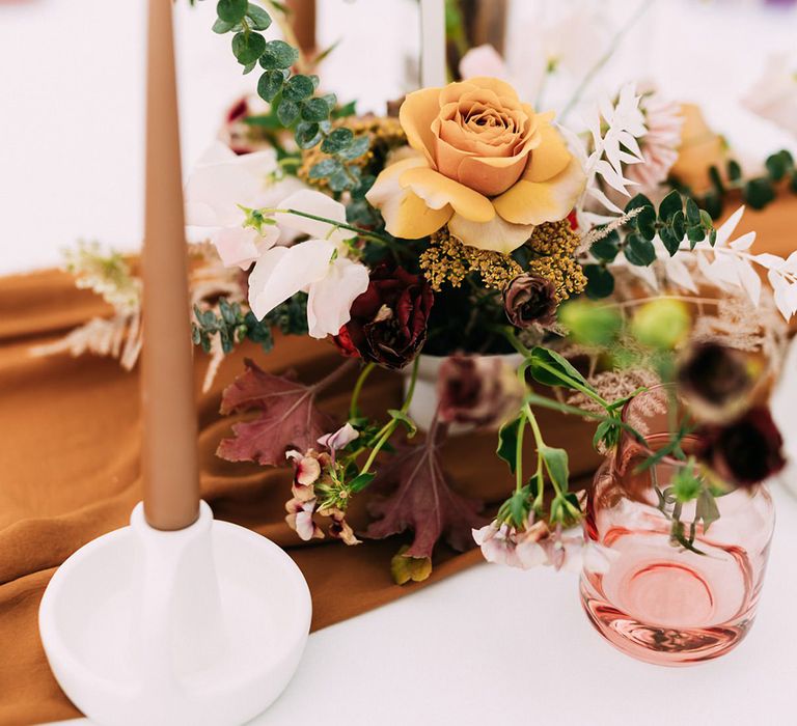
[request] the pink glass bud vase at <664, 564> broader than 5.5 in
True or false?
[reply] False.
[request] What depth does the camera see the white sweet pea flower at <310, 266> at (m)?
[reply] 0.590 m.
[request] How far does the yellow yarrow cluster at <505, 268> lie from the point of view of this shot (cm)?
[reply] 60.2 cm.
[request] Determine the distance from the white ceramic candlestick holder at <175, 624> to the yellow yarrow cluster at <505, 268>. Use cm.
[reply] 20.4 cm.
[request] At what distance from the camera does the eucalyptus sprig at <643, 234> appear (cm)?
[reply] 62.7 cm.
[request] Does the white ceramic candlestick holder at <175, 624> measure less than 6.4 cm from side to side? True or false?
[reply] False.
